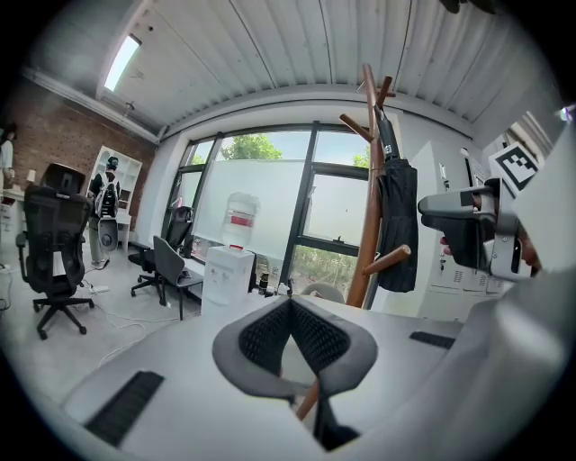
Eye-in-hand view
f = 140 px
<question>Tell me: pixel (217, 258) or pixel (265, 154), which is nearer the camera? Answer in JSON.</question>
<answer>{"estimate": "pixel (217, 258)"}</answer>
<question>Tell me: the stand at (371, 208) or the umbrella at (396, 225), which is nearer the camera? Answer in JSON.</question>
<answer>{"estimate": "umbrella"}</answer>
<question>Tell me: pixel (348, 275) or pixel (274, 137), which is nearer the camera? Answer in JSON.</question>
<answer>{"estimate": "pixel (348, 275)"}</answer>
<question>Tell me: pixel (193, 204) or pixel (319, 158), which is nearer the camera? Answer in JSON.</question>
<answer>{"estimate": "pixel (319, 158)"}</answer>
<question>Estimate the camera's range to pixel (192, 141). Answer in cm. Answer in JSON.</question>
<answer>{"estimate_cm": 219}</answer>
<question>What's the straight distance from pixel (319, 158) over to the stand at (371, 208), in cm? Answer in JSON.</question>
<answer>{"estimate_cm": 150}</answer>
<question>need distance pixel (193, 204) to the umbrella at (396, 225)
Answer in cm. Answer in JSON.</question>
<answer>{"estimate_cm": 240}</answer>
